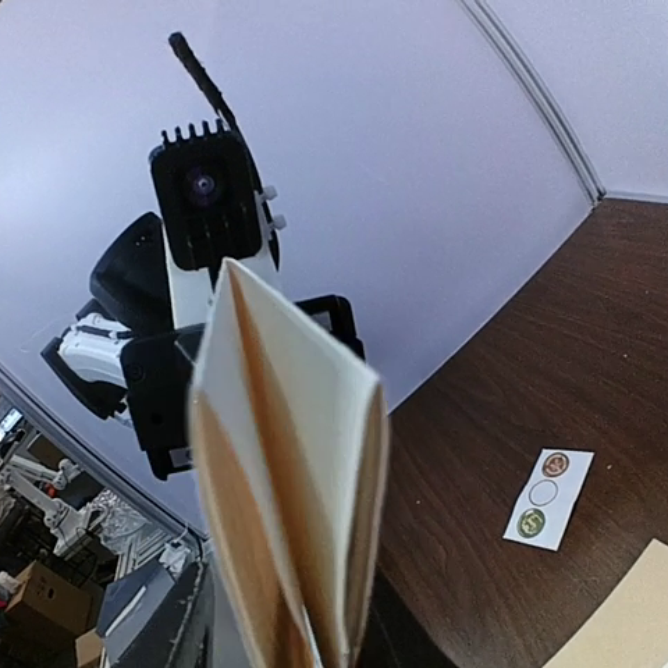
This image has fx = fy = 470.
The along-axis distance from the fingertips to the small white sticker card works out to 235 mm.
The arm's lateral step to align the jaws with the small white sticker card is 272 mm right.
